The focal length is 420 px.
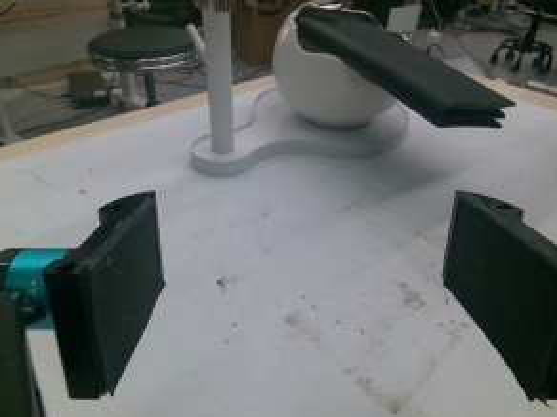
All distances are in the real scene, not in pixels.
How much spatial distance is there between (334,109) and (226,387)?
0.268 meters

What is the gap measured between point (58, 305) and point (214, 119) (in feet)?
0.972

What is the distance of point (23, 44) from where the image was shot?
155.5 cm

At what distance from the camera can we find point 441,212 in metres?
0.328

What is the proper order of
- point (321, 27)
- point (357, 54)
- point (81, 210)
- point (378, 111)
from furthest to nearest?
point (378, 111) → point (321, 27) → point (357, 54) → point (81, 210)

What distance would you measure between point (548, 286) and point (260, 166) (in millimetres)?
313

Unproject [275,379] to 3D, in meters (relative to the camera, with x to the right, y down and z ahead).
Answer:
(-0.002, 0.085, 0.204)

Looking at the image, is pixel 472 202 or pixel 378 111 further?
pixel 378 111

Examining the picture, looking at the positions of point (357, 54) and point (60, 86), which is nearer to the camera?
point (357, 54)

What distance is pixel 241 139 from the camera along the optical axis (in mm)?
387

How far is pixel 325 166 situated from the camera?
380mm

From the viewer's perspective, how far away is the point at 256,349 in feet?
0.716

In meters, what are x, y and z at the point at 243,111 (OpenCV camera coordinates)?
(-0.038, -0.104, 0.445)

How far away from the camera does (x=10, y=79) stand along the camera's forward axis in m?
2.171

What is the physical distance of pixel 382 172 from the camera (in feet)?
1.233

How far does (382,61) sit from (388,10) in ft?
7.781

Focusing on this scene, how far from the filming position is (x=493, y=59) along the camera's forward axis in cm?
284.2

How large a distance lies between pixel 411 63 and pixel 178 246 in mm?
233

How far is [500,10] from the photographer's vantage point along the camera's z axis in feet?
12.082

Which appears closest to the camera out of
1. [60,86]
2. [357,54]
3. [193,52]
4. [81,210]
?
[81,210]

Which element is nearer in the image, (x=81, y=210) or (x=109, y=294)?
(x=109, y=294)

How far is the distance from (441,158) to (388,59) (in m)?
0.122

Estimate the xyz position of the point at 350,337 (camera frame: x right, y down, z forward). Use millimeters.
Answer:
(39, 71, 227)
